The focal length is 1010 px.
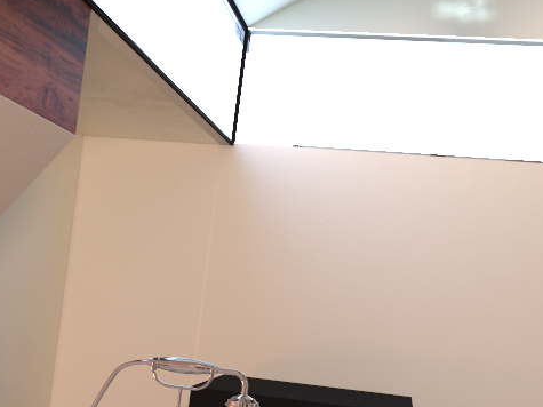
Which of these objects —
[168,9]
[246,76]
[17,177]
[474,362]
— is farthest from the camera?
[246,76]

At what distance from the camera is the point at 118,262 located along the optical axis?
17.2ft

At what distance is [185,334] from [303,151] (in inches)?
43.4

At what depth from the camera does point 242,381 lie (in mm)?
2038

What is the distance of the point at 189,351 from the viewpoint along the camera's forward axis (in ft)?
16.9

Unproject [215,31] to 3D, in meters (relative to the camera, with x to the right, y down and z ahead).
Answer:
(-0.26, -0.79, 4.76)

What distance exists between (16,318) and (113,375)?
8.80 feet

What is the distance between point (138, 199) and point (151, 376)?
925mm

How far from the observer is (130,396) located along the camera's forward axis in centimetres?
516

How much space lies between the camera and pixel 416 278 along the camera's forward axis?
16.5 ft

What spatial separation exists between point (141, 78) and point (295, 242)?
5.40 feet

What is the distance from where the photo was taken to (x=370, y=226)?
5100 mm

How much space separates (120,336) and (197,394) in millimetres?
1292

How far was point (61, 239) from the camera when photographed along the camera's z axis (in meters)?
5.13

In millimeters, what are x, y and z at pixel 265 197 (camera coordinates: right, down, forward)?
(-31, -30, 5184)

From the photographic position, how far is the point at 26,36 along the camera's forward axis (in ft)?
7.89

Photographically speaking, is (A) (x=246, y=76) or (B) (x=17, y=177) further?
(A) (x=246, y=76)

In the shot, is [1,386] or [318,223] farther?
[318,223]

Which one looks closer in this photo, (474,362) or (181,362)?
(181,362)

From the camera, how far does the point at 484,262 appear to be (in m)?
5.02

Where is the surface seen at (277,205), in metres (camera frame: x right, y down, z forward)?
(0.03, 0.01, 5.17)

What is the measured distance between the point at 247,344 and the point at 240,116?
1.17m

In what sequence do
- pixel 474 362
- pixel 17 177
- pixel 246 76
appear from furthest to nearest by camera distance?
pixel 246 76 → pixel 474 362 → pixel 17 177
